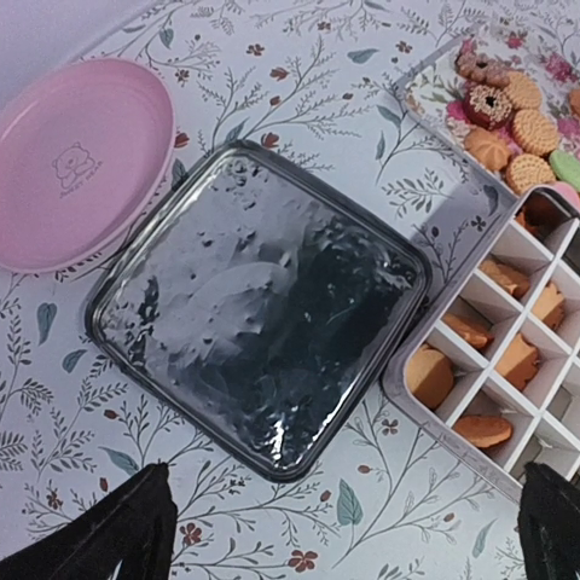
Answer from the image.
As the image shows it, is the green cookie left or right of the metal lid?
right

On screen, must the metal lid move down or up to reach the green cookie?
up

